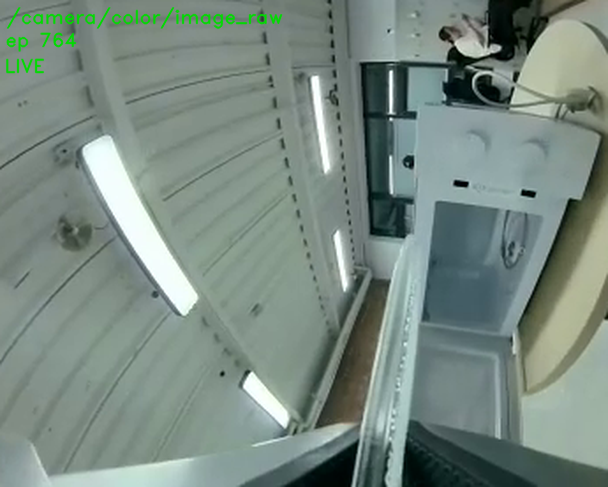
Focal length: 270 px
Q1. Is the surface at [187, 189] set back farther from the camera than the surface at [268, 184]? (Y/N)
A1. N

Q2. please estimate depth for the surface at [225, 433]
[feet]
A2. around 9.2 ft

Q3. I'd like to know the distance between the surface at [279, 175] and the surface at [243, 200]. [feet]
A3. around 2.4 ft

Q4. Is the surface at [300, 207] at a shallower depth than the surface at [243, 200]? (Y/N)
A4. N

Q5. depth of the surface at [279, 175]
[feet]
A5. around 11.9 ft

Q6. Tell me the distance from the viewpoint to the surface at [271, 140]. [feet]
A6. around 11.1 ft

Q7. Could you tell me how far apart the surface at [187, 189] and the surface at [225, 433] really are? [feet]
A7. around 8.7 ft

